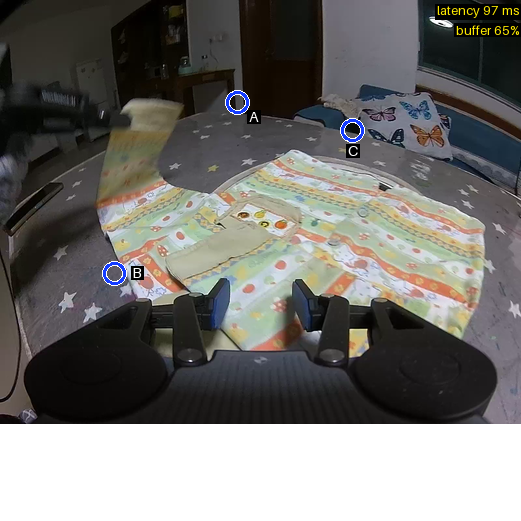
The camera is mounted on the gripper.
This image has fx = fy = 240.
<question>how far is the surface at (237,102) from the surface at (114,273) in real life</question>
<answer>8.3 ft.</answer>
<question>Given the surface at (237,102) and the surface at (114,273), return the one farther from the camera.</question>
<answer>The surface at (237,102).</answer>
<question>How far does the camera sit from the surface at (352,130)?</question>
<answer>4.6 ft.</answer>
